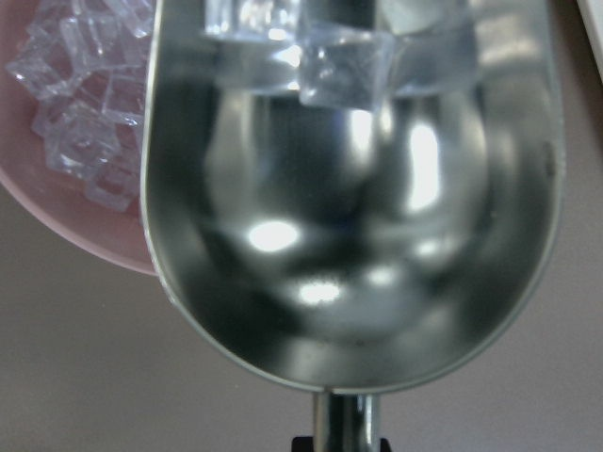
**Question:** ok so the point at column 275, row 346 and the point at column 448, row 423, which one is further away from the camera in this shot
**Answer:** the point at column 448, row 423

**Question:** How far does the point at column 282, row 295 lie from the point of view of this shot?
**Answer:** about 125 mm

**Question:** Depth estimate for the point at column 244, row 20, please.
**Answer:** about 129 mm

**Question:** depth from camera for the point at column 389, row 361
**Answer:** about 112 mm

